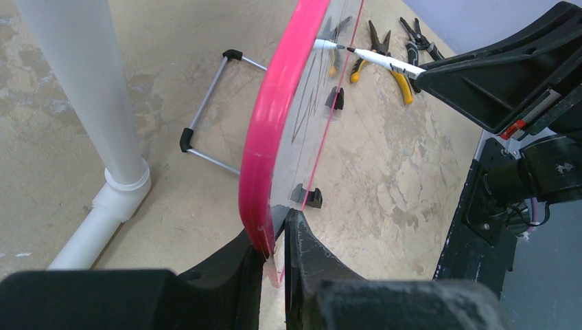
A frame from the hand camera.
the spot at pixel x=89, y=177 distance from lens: 10.8 inches
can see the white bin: 0
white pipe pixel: x=75, y=89
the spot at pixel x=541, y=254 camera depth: 19.6 inches
